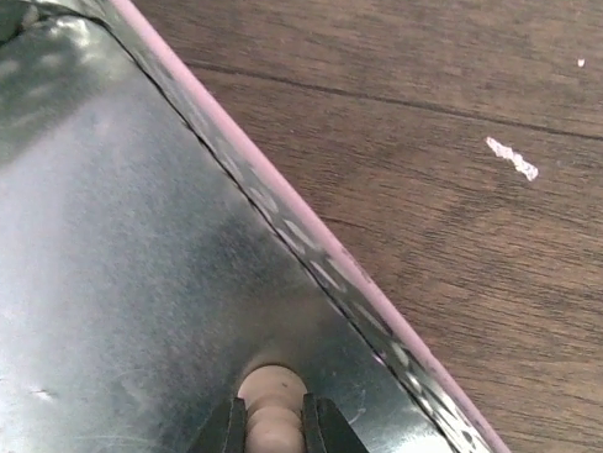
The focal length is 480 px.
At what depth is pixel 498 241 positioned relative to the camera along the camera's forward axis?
117 mm

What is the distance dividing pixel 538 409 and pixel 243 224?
0.08 meters

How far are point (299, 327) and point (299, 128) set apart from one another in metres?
0.05

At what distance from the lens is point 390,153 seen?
0.378ft

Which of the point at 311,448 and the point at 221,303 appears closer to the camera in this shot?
the point at 311,448

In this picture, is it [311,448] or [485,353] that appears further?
[485,353]

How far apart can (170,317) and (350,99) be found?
6.5 centimetres

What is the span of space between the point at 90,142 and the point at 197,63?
3.0 cm

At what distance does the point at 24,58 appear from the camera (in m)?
0.11

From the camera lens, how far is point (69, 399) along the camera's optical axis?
0.332 feet

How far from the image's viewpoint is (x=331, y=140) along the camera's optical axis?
0.11m

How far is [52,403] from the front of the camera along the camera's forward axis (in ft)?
0.33

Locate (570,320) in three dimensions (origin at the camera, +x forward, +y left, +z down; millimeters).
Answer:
(117, -64, 22)

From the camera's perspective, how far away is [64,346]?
4.02 inches

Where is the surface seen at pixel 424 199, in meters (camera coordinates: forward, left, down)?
(0.115, -0.029, -0.006)

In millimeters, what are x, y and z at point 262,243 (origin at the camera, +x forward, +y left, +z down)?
(109, 9, 4)

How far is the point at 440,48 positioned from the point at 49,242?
3.96 inches

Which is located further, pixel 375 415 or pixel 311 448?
pixel 375 415

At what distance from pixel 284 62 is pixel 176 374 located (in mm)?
75

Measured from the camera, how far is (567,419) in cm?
11.5

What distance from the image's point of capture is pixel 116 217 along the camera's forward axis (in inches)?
4.16
